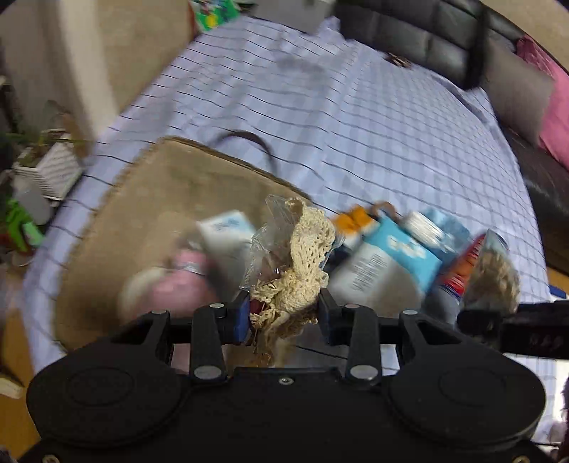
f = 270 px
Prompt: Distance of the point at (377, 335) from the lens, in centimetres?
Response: The distance from the camera to the point at (377, 335) is 7.7 cm.

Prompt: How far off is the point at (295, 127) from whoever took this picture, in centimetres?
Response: Along the camera's viewing axis, the point at (295, 127) is 39.7 cm out.

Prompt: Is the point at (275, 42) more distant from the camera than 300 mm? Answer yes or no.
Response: yes

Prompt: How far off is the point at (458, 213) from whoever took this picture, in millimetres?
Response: The z-distance from the camera to the point at (458, 213) is 399 mm.

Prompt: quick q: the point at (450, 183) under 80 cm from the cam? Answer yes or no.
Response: yes

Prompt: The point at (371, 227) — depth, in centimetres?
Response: In camera coordinates, the point at (371, 227) has a depth of 33.4 cm.

